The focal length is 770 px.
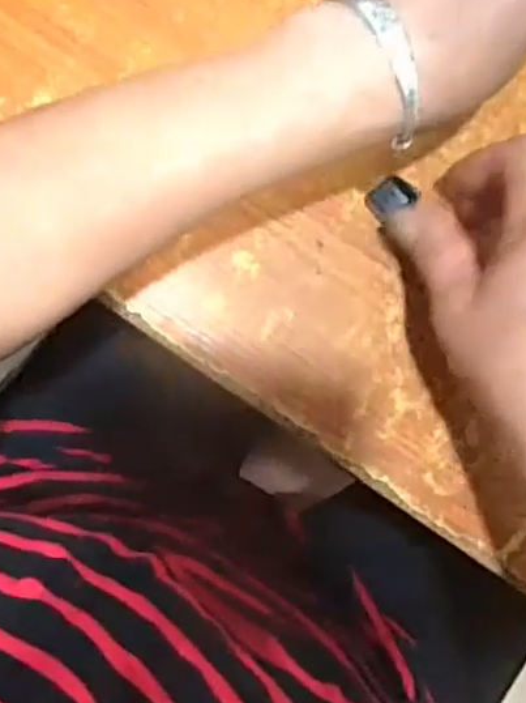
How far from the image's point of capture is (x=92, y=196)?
26.8cm

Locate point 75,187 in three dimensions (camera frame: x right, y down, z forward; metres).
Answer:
(-0.066, -0.057, 0.270)

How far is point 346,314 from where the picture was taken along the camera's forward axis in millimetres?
383

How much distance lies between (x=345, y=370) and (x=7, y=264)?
0.181 meters

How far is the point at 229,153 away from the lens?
0.928ft

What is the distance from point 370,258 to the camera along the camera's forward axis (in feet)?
1.263

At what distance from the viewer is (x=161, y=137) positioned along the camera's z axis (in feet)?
0.920

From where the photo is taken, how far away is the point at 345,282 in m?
0.384

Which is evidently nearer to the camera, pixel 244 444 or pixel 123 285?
pixel 123 285

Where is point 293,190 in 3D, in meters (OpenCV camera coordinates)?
(0.012, -0.076, 0.384)

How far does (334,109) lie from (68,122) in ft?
0.313

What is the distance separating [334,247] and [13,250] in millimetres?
174

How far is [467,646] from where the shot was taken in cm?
53.8

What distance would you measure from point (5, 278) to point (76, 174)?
0.046m

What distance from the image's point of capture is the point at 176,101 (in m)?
0.284

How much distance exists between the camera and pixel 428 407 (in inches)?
15.13

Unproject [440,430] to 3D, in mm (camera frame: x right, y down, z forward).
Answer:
(82, 39, 383)

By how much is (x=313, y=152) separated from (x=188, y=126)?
0.153 ft

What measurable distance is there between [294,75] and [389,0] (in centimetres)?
4.6
